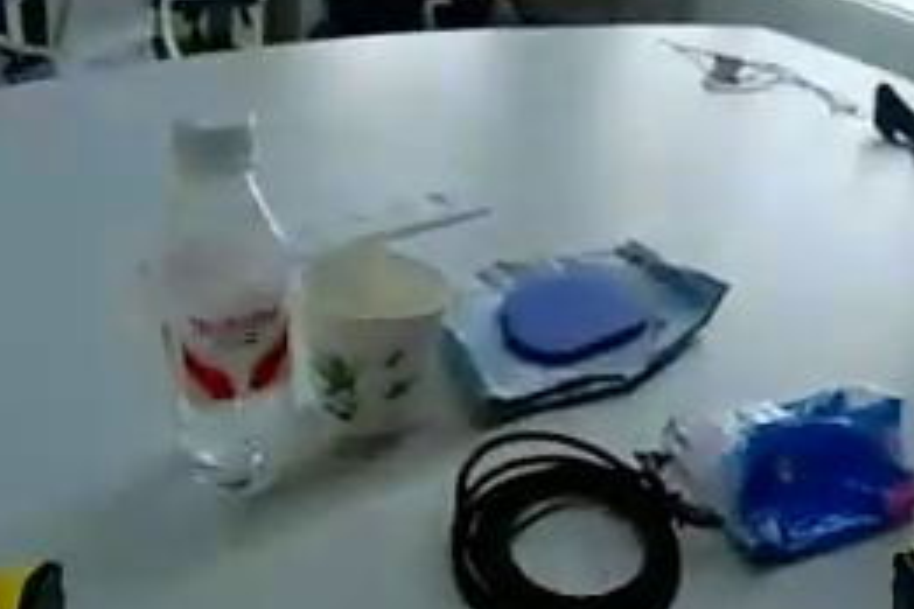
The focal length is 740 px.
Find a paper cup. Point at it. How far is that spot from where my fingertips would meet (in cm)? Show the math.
Where the fingertips would meet: pixel (443, 539), depth ~ 12.4 cm
Paper cup: pixel (365, 379), depth ~ 35.0 cm
Forward = object depth - fingertip depth = 35.0 - 12.4 = 22.6 cm
Right of the fingertips ~ -4.1 cm
Down from the fingertips ~ 1.0 cm
Straight-line distance = sqrt(forward**2 + right**2 + down**2) = sqrt(22.6**2 + (-4.1)**2 + 1.0**2) = 23.0 cm
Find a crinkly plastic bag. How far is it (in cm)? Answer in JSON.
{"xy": [800, 477], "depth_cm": 35.8}
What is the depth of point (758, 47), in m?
1.64
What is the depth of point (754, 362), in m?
0.47
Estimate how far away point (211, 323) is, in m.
0.28
